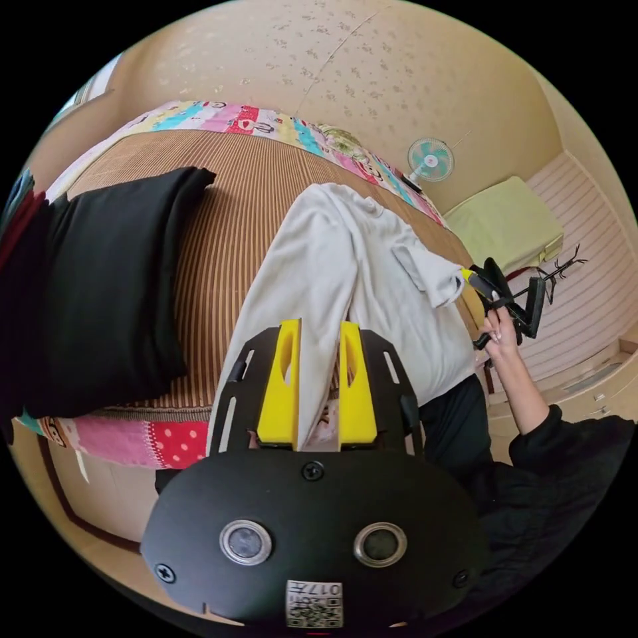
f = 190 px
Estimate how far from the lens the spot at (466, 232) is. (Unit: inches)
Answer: 78.9 inches
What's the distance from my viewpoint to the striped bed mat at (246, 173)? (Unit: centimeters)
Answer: 43.8 centimeters
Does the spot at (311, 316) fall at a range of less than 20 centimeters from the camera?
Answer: nope
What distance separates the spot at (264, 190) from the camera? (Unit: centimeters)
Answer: 43.6 centimeters
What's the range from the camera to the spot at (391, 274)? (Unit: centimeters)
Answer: 50.4 centimeters
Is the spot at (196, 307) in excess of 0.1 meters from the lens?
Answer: yep
